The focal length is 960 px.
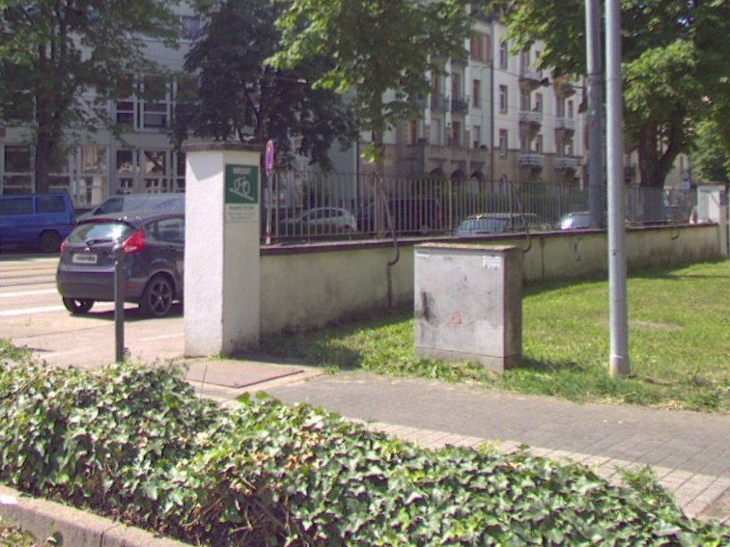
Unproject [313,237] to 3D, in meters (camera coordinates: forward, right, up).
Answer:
(10.06, -0.55, 0.36)

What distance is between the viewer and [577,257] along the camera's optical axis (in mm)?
16177

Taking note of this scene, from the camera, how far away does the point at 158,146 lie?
46.8 metres

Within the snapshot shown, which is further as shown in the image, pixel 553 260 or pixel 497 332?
pixel 553 260

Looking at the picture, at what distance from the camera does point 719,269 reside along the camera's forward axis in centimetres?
2015

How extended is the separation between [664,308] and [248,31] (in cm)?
3351

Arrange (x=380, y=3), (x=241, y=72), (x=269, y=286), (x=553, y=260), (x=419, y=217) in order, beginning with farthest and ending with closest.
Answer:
(x=241, y=72)
(x=380, y=3)
(x=553, y=260)
(x=419, y=217)
(x=269, y=286)

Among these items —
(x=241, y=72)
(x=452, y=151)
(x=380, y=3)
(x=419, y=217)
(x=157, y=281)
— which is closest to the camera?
(x=419, y=217)

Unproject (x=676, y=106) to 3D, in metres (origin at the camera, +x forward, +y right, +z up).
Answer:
(28.46, 8.42, 4.58)

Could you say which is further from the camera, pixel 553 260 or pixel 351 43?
pixel 351 43

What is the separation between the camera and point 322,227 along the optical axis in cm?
1033

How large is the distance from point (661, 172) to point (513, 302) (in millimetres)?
28648

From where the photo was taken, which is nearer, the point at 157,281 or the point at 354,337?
the point at 354,337

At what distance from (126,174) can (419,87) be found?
123ft

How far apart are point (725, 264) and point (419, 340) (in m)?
14.8

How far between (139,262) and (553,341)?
584cm

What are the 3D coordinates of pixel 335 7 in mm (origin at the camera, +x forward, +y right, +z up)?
(17561, -547, 4750)

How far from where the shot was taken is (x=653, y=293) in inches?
556

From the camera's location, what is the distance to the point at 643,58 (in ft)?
102

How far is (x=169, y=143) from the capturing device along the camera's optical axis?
47.1 metres

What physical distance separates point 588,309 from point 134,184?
3723cm

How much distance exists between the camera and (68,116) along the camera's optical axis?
1242 inches

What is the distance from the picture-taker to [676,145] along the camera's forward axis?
35.0m
